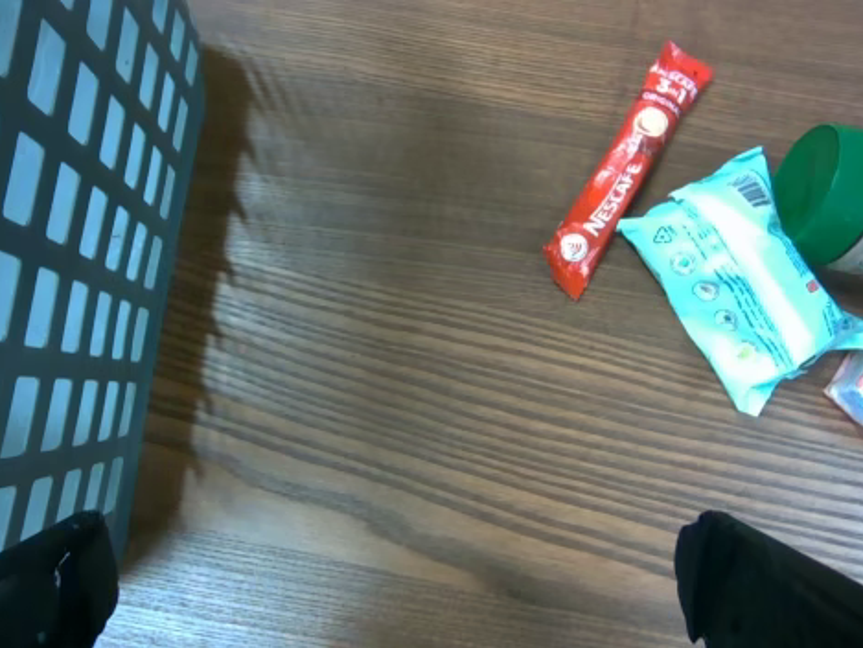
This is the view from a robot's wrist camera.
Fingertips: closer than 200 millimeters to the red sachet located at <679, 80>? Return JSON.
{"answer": false}
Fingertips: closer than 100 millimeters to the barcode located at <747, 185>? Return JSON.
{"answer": false}
